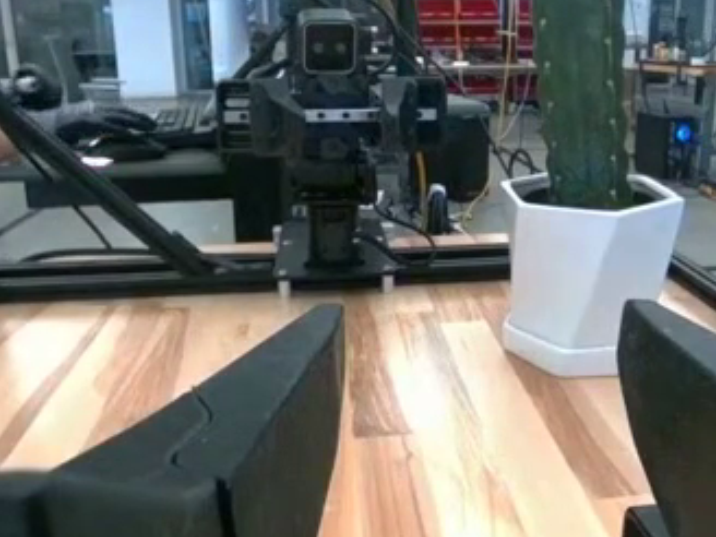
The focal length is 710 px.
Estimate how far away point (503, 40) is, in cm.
443.6
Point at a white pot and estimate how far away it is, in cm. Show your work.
Position in the image: (592, 254)
Endpoints: (511, 276), (664, 276)
Span in the image = 664 - 511 = 153 px
Real span ≈ 12.9 cm
Depth = focal length × real span / span in the image = 710 × 12.9 / 153 = 59.9 cm
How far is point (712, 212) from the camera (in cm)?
405.9
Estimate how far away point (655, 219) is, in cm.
57.9
